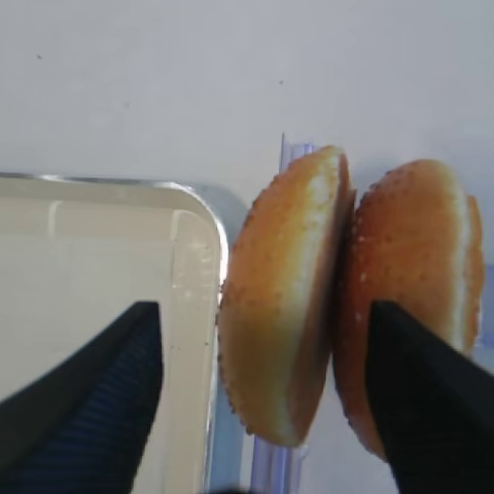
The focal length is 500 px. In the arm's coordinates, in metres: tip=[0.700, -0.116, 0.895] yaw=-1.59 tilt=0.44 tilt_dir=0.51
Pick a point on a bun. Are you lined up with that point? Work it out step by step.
Bun: pixel (275, 342)
Where the gripper would land: (263, 334)
Gap right in the image ≈ 0.003 m
Gap up in the image ≈ -0.002 m
Image right, in the arm's axes = (cos(yaw), sin(yaw)) = (cos(-1.59), sin(-1.59)) = (-0.019, -1.000)
Image up, in the arm's axes = (-sin(yaw), cos(yaw)) = (1.000, -0.019)
Move = gap right × image right + gap up × image up = 0.003 × (-0.019, -1.000) + (-0.002) × (1.000, -0.019) = (-0.002, -0.003) m
Target = tip + move = (0.700, -0.116) + (-0.002, -0.003) = (0.698, -0.119) m
Distance to move = √((-0.002)² + (-0.003)²) = 0.004 m
Lined up (within 0.02 m)? 0.004 < 0.02, so yes
